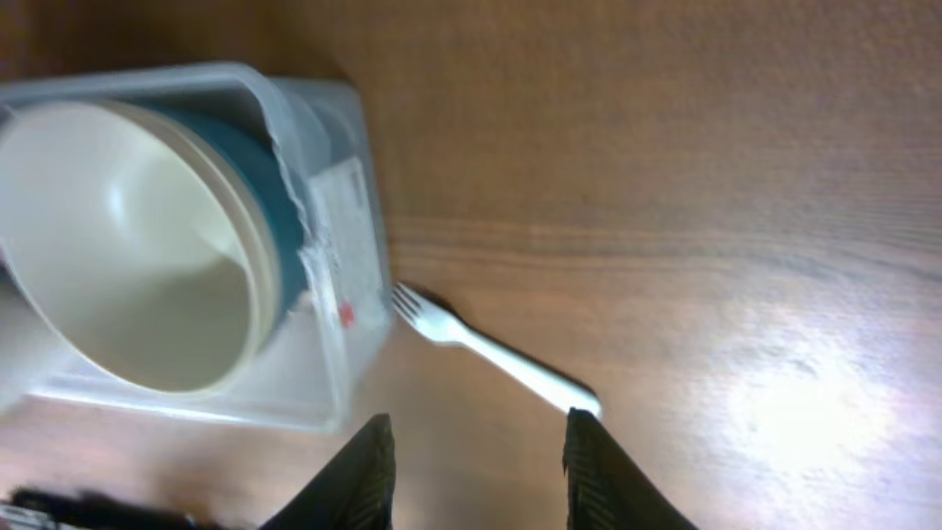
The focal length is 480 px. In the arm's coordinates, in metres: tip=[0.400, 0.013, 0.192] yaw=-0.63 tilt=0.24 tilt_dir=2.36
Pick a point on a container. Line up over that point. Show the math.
Container: at (299, 112)
Going straight down, the gripper lands at: (553, 193)
Gap right in the picture ≈ -0.105 m
Gap up in the picture ≈ 0.050 m
Picture right, in the arm's axes = (cos(yaw), sin(yaw)) = (cos(-0.63), sin(-0.63)) = (0.808, -0.589)
Picture up, in the arm's axes = (-sin(yaw), cos(yaw)) = (0.589, 0.808)
Move = gap right · picture right + gap up · picture up = -0.105 · (0.808, -0.589) + 0.050 · (0.589, 0.808) = (-0.055, 0.102) m
Goal = tip + move = (0.400, 0.013) + (-0.055, 0.102) = (0.345, 0.115) m
Length of the move = √((-0.055)² + 0.102²) = 0.116 m
Lined up already (within 0.02 m)? 0.116 ≥ 0.02, so no
